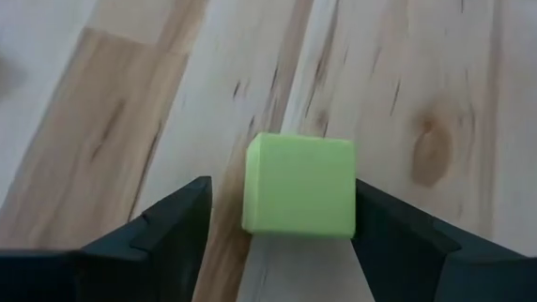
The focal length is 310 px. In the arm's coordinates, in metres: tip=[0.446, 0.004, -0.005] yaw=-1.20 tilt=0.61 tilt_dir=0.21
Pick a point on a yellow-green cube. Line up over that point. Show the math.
Yellow-green cube: at (299, 186)
Going straight down, the gripper lands at: (282, 192)
Error right in the picture ≈ 0.000 m
Error up in the picture ≈ 0.000 m
Picture right, in the arm's axes = (cos(yaw), sin(yaw)) = (cos(-1.20), sin(-1.20)) = (0.362, -0.932)
Picture up, in the arm's axes = (-sin(yaw), cos(yaw)) = (0.932, 0.362)
Move = error right × picture right + error up × picture up = 0.000 × (0.362, -0.932) + 0.000 × (0.932, 0.362) = (0.000, 0.000) m
New position = tip + move = (0.446, 0.004) + (0.000, 0.000) = (0.446, 0.004) m
Length of the move = √(0.000² + 0.000²) = 0.000 m
Lined up already (within 0.02 m)? 0.000 < 0.02, so yes
